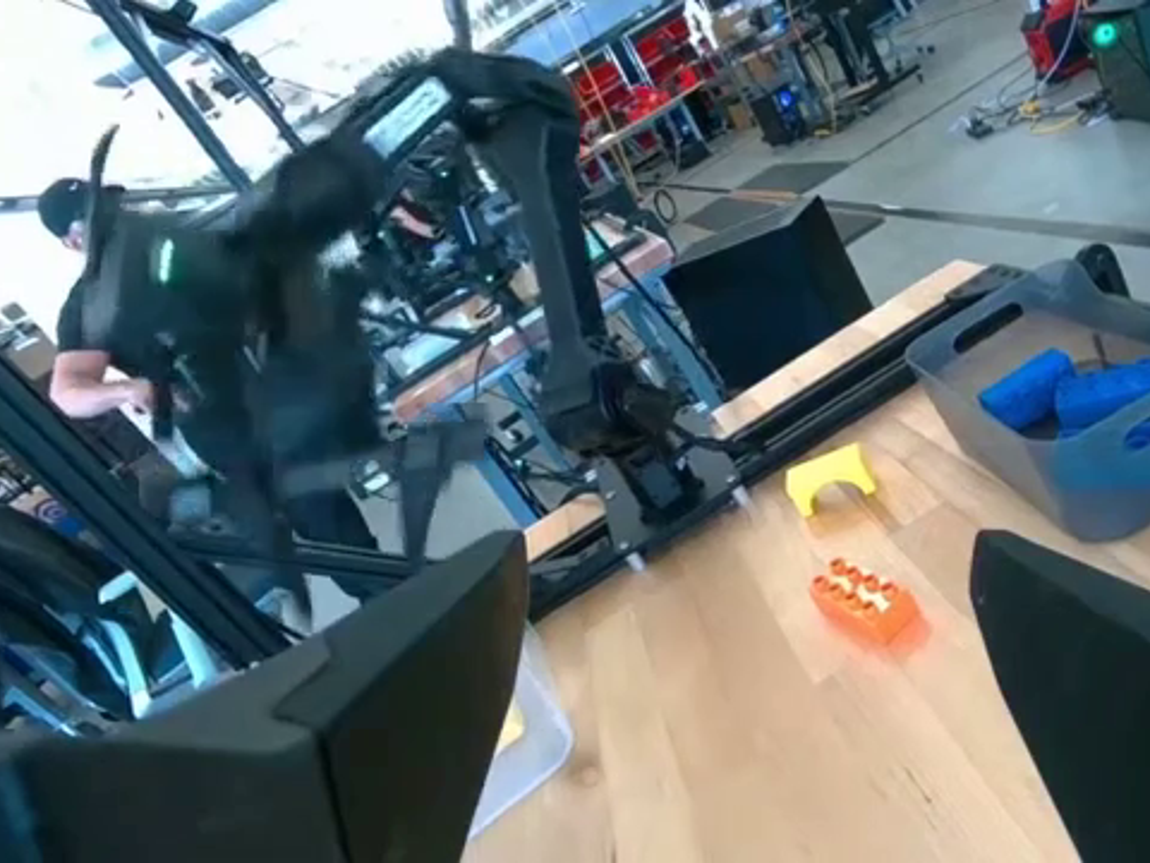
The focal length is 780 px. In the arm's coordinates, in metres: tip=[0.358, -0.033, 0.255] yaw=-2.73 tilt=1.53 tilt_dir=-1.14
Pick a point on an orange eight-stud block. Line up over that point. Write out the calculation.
Orange eight-stud block: at (868, 602)
Going straight down, the gripper lands: below the image
Gap right in the image ≈ -0.028 m
Gap up in the image ≈ 0.288 m
Image right, in the arm's axes = (cos(yaw), sin(yaw)) = (cos(-2.73), sin(-2.73)) = (-0.916, -0.400)
Image up, in the arm's axes = (-sin(yaw), cos(yaw)) = (0.400, -0.916)
Move = gap right × image right + gap up × image up = -0.028 × (-0.916, -0.400) + 0.288 × (0.400, -0.916) = (0.141, -0.253) m
Target = tip + move = (0.358, -0.033) + (0.141, -0.253) = (0.499, -0.286) m
Length of the move = √(0.141² + (-0.253)²) = 0.290 m
Lined up before moving (within 0.02 m)? 0.290 ≥ 0.02, so no
